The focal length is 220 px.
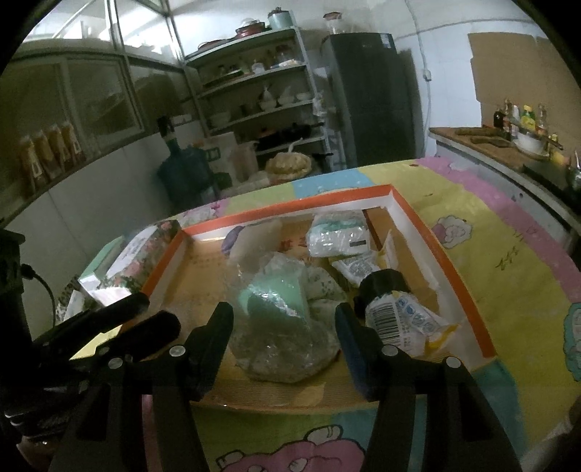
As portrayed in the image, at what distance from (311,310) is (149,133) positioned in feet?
4.25

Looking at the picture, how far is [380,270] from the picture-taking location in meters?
0.14

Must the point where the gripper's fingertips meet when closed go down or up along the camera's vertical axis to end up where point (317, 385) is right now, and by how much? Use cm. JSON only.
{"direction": "down", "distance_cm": 5.4}

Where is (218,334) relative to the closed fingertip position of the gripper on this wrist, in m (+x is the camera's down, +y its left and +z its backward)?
(0.001, 0.031, 0.039)

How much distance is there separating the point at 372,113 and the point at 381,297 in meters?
1.86

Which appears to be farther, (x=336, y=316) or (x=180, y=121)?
(x=180, y=121)

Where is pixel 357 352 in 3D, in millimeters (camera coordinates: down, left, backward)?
(41, -28, -78)

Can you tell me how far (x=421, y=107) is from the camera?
1.42 meters

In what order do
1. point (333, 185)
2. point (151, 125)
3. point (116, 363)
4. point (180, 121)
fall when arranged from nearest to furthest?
point (116, 363), point (333, 185), point (151, 125), point (180, 121)

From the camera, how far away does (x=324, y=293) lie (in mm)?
160

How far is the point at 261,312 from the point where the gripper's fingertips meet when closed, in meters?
0.02

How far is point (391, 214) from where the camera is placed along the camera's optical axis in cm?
24.8

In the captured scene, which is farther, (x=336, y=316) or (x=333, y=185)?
(x=333, y=185)

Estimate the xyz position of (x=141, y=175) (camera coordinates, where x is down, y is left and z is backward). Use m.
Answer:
(-0.322, 0.648, -0.810)

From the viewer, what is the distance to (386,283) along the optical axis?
0.14m

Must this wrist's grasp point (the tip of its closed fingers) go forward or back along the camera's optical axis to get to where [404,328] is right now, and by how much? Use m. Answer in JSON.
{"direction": "back", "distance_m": 0.021}

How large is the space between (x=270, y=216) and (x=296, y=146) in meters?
1.81

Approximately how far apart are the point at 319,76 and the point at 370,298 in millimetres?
2244

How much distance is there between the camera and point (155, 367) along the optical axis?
0.06 m

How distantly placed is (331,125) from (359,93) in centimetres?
48.5

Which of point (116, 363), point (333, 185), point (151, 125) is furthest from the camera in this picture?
point (151, 125)

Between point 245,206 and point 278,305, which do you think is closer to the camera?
point 278,305

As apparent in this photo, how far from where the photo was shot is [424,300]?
151 mm

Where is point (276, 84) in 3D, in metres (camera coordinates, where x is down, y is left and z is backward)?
(-1.493, 0.091, -1.638)

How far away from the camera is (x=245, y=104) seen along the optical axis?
168.6cm

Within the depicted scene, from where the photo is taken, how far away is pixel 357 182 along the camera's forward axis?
13.90 inches

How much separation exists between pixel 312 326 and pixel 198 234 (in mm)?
234
